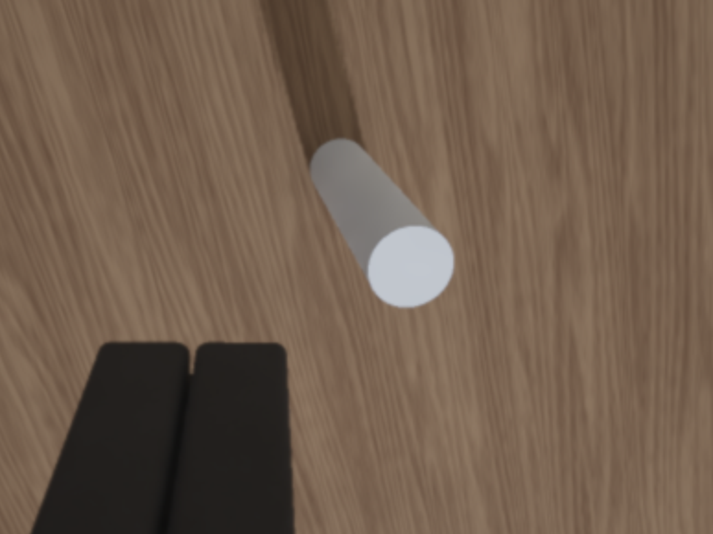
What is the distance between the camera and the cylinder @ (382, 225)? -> approximately 17.5 centimeters
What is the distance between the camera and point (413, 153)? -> approximately 25.5 centimeters
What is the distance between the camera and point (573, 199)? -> approximately 27.3 centimeters
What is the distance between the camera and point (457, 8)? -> approximately 24.1 centimeters
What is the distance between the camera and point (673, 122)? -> approximately 27.0 centimeters
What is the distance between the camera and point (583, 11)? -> approximately 25.0 centimeters
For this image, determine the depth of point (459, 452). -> approximately 30.3 centimeters
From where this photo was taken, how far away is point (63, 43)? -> approximately 22.0 centimeters
